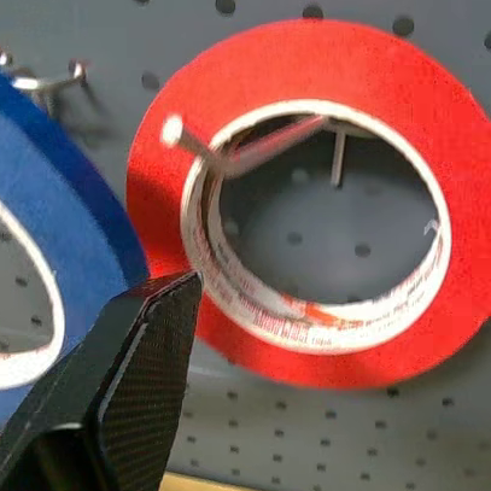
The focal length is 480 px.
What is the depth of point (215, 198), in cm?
16.4
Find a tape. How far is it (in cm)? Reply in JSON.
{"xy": [356, 74], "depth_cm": 12.6}
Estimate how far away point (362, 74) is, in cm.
12.6
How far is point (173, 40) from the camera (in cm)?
14.5
